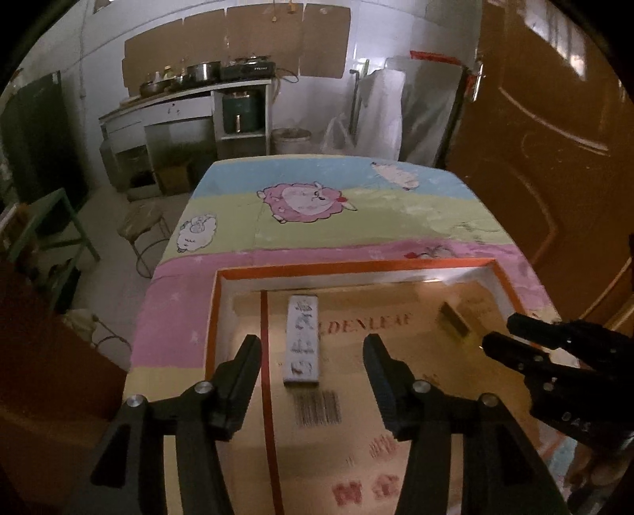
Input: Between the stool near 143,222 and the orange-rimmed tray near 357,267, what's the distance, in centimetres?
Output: 108
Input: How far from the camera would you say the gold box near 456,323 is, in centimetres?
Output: 20
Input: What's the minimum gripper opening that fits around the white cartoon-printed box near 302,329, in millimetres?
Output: 25
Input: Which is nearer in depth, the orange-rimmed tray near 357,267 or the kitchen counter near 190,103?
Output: orange-rimmed tray
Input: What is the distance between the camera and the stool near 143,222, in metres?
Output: 0.89
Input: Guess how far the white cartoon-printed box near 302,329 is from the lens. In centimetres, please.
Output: 19
